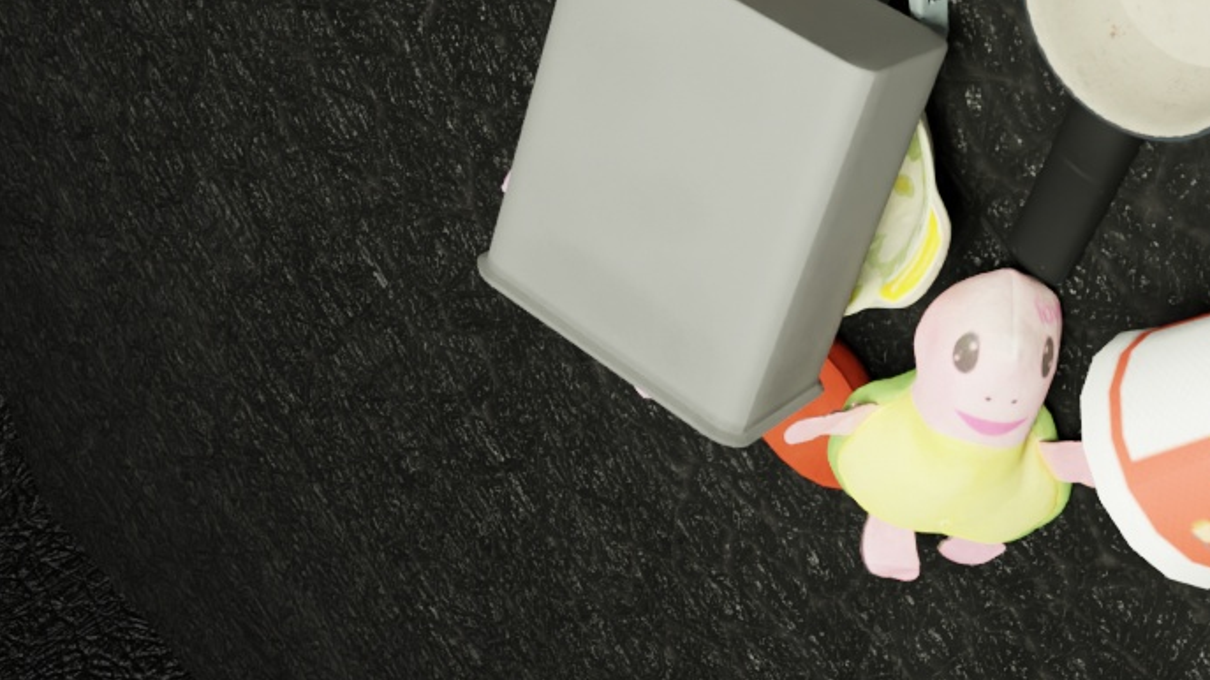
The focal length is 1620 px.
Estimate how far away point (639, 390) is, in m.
1.155
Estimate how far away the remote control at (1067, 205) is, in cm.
81.2
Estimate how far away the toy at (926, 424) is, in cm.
91.5
